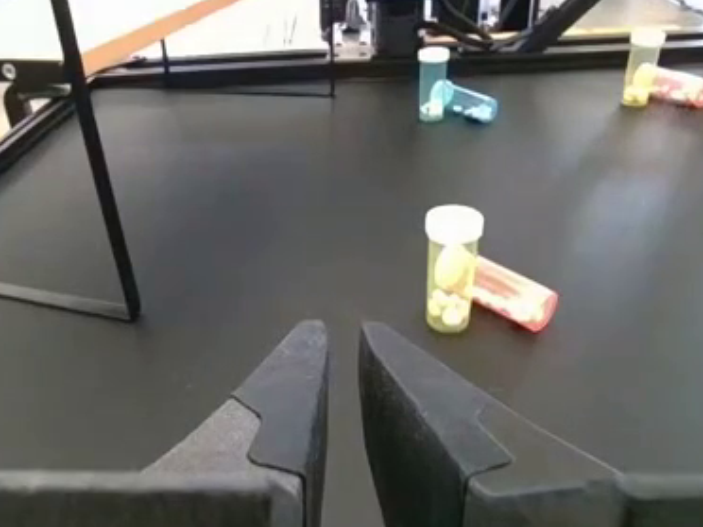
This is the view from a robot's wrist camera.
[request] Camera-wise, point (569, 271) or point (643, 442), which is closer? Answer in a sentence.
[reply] Point (643, 442) is closest.
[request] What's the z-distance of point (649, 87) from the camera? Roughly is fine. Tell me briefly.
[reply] Estimated at 0.58 m.
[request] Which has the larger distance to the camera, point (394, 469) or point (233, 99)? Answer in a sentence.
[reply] My answer is point (233, 99).
